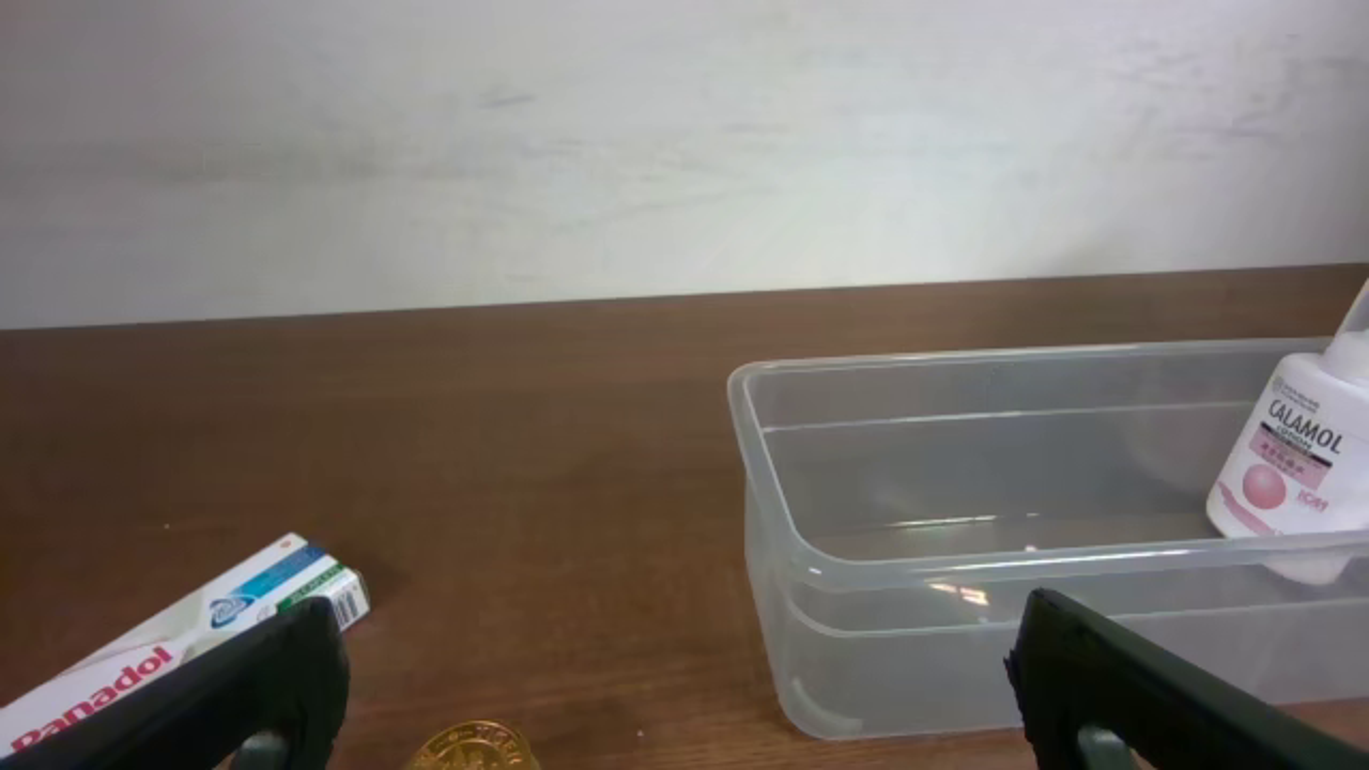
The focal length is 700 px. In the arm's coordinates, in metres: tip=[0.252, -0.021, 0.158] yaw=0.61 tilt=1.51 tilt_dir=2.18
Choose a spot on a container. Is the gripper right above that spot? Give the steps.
Container: at (972, 478)
Going straight down, the gripper lands: below the picture
Offset right in the picture ~ 0.144 m
Offset up in the picture ~ 0.213 m
Picture right, in the arm's axes = (cos(yaw), sin(yaw)) = (cos(0.61), sin(0.61)) = (0.820, 0.573)
Picture up, in the arm's axes = (-sin(yaw), cos(yaw)) = (-0.573, 0.820)
Move = offset right * picture right + offset up * picture up = 0.144 * (0.820, 0.573) + 0.213 * (-0.573, 0.820) = (-0.004, 0.257) m
New position = tip + move = (0.252, -0.021) + (-0.004, 0.257) = (0.248, 0.236) m
Length of the move = sqrt((-0.004)**2 + 0.257**2) = 0.257 m
Lined up (within 0.02 m)? 0.257 >= 0.02, so no
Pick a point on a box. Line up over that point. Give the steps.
Box: at (291, 574)
Going straight down, the gripper lands: below the picture
Offset right in the picture ~ -0.171 m
Offset up in the picture ~ 0.154 m
Picture right, in the arm's axes = (cos(yaw), sin(yaw)) = (cos(0.61), sin(0.61)) = (0.820, 0.573)
Picture up, in the arm's axes = (-sin(yaw), cos(yaw)) = (-0.573, 0.820)
Move = offset right * picture right + offset up * picture up = -0.171 * (0.820, 0.573) + 0.154 * (-0.573, 0.820) = (-0.228, 0.028) m
New position = tip + move = (0.252, -0.021) + (-0.228, 0.028) = (0.024, 0.007) m
Length of the move = sqrt((-0.228)**2 + 0.028**2) = 0.230 m
Lined up already (within 0.02 m)? 0.230 >= 0.02, so no
